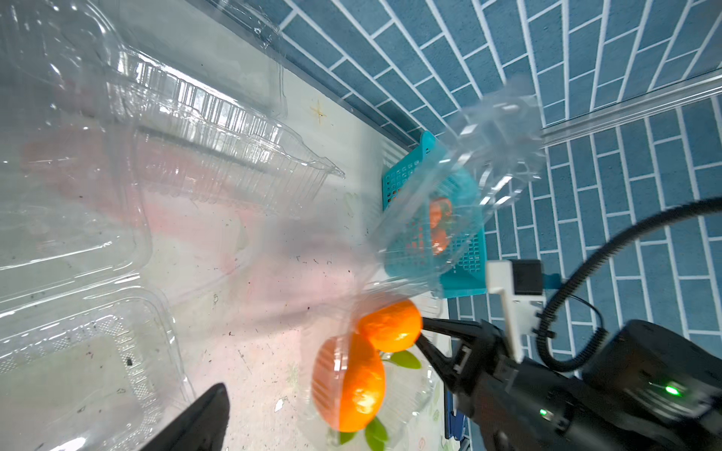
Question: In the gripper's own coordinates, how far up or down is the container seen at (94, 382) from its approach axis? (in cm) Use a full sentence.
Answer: The up/down offset of the container seen at (94, 382) from the tool axis, in the tool frame, is 7.8 cm down.

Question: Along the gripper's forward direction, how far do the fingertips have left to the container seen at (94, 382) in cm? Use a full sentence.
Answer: Projected onto the approach axis, the distance from the fingertips to the container seen at (94, 382) comes to 5.5 cm.

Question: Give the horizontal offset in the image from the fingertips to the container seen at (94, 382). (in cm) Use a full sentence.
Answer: The left/right displacement of the container seen at (94, 382) relative to the tool tip is 18.6 cm left.

